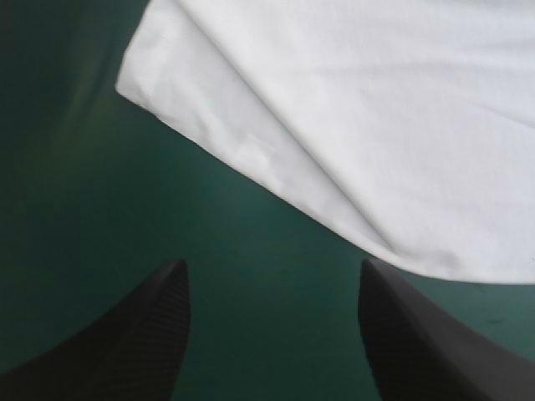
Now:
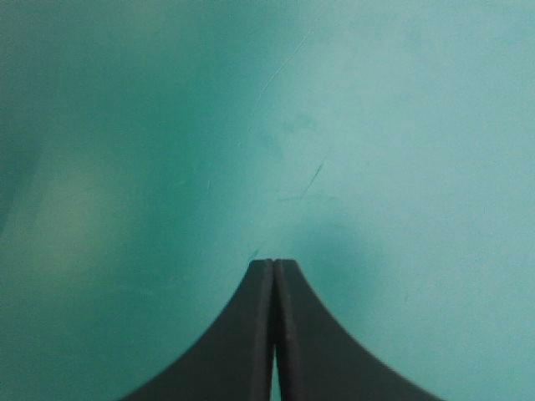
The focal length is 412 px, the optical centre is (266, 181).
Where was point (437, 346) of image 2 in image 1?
out of view
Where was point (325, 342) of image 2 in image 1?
on the gripper
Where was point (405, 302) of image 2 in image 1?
out of view
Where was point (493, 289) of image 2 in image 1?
out of view
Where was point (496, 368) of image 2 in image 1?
out of view
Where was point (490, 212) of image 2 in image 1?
out of view
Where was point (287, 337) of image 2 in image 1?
on the gripper
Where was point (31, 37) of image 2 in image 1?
out of view
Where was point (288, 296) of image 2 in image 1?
on the gripper
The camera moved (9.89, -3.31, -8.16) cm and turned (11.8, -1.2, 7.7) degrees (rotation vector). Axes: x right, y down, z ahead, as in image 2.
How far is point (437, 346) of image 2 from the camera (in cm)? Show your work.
Match in image 1: out of view, so can't triangulate
Depth ≈ 29.4 cm
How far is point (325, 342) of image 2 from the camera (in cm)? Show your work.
Match in image 1: it moves with the camera, so can't triangulate
Depth ≈ 7.7 cm
